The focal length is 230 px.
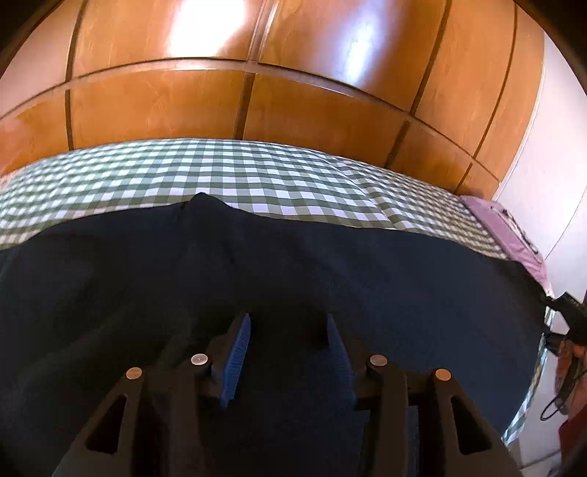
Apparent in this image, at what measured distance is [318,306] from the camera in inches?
5.16

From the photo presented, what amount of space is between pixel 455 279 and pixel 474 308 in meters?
0.037

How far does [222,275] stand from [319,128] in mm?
389

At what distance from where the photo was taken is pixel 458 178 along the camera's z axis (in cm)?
58.2

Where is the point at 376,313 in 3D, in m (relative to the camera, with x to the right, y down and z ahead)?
(0.058, 0.039, 0.136)

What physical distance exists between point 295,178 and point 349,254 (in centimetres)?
14.1

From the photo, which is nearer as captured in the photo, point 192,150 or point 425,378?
point 425,378

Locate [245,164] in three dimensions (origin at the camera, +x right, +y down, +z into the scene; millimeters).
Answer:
(-55, -116, 271)

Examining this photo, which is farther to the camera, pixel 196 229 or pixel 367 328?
pixel 196 229

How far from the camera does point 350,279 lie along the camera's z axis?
0.494 feet

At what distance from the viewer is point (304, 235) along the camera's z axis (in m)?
0.166

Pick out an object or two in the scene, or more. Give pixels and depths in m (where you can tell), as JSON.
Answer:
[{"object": "green-and-white checked bed", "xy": [257, 176], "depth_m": 0.250}, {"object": "pillow", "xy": [503, 228]}]

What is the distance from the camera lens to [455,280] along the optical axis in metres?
0.180

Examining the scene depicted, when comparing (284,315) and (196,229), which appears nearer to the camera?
(284,315)

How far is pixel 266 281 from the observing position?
135 millimetres

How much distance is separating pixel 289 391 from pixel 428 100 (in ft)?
2.037

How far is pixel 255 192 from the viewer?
223 millimetres

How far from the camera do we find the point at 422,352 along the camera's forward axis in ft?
0.400
